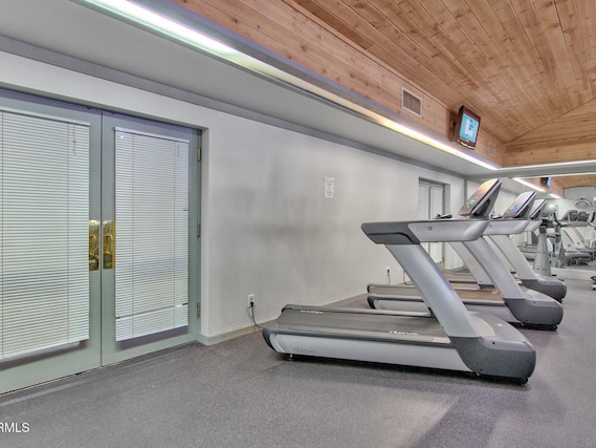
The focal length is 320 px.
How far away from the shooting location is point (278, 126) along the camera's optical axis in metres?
3.56

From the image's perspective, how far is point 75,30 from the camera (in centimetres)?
183

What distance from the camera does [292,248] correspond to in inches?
146

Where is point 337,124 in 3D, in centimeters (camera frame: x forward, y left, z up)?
(371, -46, 116)

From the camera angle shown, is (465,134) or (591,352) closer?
(591,352)

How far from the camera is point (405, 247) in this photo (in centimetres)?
232

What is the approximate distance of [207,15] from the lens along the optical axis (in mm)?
1872

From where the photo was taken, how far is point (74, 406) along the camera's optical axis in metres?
1.94

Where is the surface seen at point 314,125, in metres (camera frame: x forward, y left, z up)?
(3.77, -0.19, 1.16)

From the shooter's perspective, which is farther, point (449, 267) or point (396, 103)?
point (449, 267)

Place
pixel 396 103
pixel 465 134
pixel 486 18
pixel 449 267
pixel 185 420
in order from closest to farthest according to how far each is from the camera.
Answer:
pixel 185 420
pixel 486 18
pixel 396 103
pixel 465 134
pixel 449 267

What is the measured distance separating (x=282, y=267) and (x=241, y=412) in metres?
1.82

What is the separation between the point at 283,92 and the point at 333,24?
2.15 ft

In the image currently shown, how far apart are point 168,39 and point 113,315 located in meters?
2.06

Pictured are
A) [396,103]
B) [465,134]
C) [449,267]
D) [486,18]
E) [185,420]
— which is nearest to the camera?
[185,420]

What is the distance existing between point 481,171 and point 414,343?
5.72 meters

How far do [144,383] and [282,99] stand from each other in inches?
100

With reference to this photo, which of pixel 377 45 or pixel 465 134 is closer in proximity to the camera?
pixel 377 45

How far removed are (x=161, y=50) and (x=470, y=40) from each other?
2.59 m

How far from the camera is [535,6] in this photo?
2.50 m

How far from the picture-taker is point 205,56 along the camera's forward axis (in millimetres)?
2093

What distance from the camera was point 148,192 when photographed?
2708 millimetres

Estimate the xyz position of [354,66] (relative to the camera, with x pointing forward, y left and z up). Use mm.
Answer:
(2872, -505, 1409)
